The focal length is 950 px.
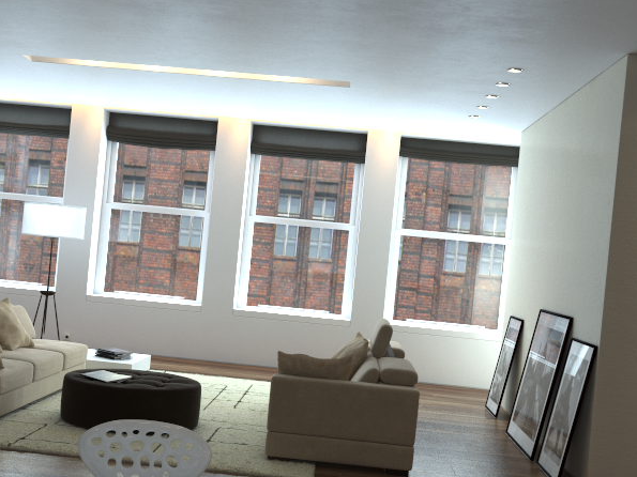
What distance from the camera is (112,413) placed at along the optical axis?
6712 millimetres

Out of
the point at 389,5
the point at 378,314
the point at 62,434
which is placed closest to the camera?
the point at 389,5

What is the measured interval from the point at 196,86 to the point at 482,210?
4252 millimetres

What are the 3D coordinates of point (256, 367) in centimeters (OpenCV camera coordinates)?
(-76, 157, 1152)

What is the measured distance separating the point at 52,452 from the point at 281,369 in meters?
1.61

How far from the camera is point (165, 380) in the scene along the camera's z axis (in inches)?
288

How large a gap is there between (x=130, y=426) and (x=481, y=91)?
6040mm

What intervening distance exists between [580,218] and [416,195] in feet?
15.1

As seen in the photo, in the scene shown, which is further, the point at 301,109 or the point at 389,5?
the point at 301,109

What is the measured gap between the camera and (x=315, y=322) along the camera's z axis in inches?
457

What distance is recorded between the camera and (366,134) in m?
11.9

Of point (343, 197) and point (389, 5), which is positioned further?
point (343, 197)

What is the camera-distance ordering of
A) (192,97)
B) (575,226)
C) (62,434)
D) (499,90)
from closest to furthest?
(62,434)
(575,226)
(499,90)
(192,97)

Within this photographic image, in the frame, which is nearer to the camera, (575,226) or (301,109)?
(575,226)

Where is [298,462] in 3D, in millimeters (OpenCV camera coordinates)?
(-138, 1517, 6383)

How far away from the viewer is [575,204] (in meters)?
7.67

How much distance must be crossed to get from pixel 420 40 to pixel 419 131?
454 cm

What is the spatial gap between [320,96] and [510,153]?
133 inches

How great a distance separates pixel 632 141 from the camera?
21.5 ft

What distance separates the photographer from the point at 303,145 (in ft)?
39.2

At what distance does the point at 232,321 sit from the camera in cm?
1163

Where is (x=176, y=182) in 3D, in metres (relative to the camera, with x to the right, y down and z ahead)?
(-1.81, -0.71, 12.06)

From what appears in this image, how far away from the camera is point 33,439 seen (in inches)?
248
